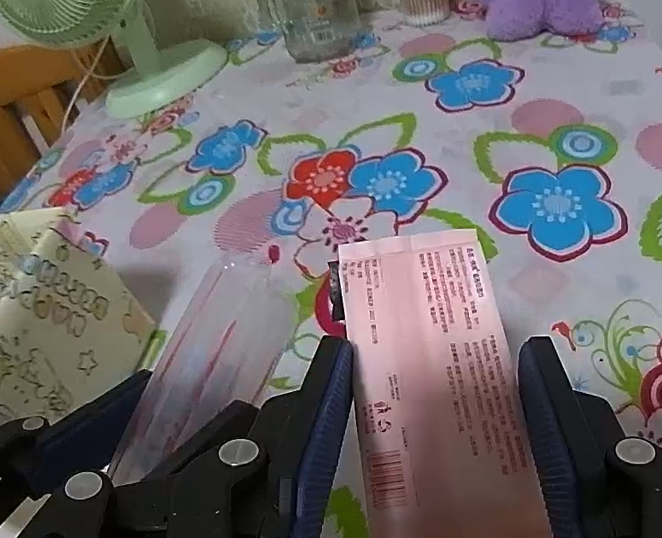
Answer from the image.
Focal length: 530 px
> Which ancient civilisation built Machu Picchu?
The Inca
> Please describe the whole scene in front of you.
I'm looking over a table covered with a white cloth printed with bright blue and red flowers. A pink packet with printed text and a barcode is between black gripper jaws, with a clear plastic package and a cream patterned box to the left. Farther back are a light green fan, a glass container and something purple and fluffy.
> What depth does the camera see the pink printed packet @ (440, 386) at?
11.5 centimeters, roughly.
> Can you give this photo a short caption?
Gripper at a flowery tabletop
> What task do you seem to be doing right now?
I seem to be picking up or placing a pink packet on the table.
